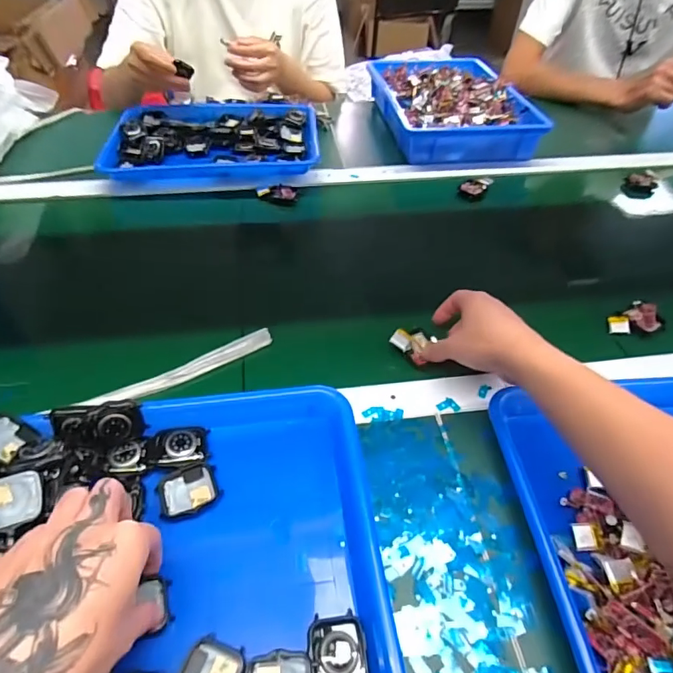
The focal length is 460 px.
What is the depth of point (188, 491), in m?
0.371
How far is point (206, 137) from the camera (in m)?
0.751
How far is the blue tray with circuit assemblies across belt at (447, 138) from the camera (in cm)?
86.6
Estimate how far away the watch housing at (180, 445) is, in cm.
39.4
